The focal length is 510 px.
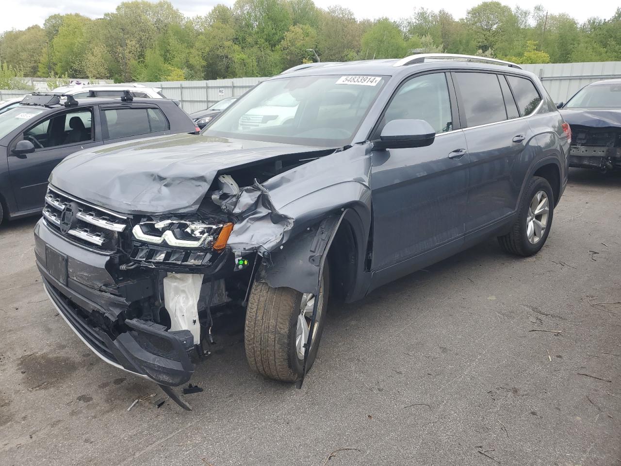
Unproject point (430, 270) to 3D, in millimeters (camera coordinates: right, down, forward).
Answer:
(1165, 365, 4965)

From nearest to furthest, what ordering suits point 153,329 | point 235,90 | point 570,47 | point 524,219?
point 153,329 → point 524,219 → point 235,90 → point 570,47

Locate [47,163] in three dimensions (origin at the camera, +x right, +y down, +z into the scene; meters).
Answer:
(-3.29, -0.86, 6.39)

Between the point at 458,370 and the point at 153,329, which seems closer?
the point at 153,329

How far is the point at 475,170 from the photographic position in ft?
13.4

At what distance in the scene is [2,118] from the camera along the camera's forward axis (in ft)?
22.9

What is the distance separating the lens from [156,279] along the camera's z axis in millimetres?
2605

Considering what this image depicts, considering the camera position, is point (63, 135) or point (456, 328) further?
point (63, 135)

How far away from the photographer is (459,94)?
163 inches

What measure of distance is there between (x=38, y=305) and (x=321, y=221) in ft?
8.80

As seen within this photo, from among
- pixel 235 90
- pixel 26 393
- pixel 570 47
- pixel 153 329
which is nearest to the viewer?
pixel 153 329

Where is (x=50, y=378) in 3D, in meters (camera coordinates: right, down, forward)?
(-1.56, 0.88, 3.08)

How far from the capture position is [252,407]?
282 cm

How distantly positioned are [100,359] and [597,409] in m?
2.98

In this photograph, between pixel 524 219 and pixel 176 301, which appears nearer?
pixel 176 301

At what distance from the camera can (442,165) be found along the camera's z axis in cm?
375

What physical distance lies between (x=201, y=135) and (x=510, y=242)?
3.17m

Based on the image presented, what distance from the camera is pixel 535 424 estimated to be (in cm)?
271

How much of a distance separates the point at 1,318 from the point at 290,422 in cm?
256

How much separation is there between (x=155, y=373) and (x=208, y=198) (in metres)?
0.91

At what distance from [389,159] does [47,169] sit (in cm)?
487

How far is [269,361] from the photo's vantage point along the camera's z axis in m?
2.81

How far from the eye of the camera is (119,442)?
2529 millimetres
